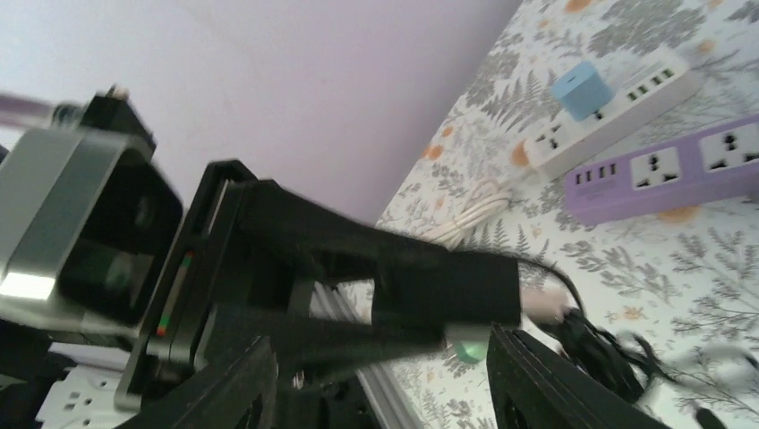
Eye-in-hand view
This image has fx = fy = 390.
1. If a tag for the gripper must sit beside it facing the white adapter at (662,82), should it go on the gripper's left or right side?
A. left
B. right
B.
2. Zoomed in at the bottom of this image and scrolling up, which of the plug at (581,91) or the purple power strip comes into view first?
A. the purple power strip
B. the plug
A.
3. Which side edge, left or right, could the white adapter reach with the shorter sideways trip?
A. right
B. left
A.
